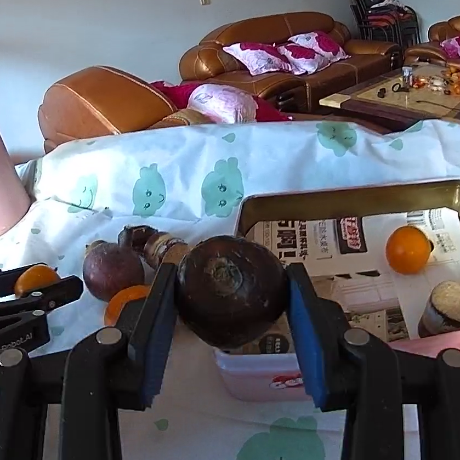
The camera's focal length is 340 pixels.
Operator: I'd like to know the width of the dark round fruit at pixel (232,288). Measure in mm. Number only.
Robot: 36
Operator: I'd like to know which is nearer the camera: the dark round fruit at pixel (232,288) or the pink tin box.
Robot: dark round fruit
